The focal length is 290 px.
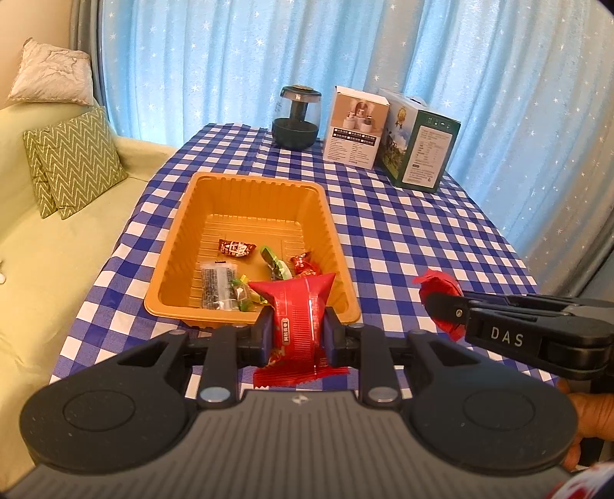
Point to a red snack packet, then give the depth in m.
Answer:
[297, 314], 0.138 m

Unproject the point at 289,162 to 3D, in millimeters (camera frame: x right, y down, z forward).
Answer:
(-23, -192, 671)

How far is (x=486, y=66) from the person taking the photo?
64.4cm

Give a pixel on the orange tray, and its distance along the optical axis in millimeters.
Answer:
(214, 192), 448 millimeters

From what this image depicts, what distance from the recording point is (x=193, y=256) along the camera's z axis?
37.3 centimetres

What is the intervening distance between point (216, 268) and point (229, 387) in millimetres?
302

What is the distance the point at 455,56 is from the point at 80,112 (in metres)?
1.46

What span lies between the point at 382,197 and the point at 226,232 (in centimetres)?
35.4

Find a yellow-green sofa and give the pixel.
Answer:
[50, 246]

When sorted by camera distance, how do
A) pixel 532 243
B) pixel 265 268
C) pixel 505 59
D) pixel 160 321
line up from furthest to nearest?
1. pixel 532 243
2. pixel 505 59
3. pixel 265 268
4. pixel 160 321

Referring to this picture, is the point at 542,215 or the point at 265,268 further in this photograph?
the point at 542,215

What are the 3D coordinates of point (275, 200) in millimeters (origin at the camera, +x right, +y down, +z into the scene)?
(-39, -70, 469)

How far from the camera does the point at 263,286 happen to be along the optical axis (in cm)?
15.1

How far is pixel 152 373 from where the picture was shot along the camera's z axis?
6.4cm

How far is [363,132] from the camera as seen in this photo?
2.187 ft

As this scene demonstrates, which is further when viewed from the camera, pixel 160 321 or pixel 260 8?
pixel 260 8

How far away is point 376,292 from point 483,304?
0.25 metres

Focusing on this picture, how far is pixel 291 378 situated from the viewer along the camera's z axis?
0.13 m

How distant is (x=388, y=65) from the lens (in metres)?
0.72

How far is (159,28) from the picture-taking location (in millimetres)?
840
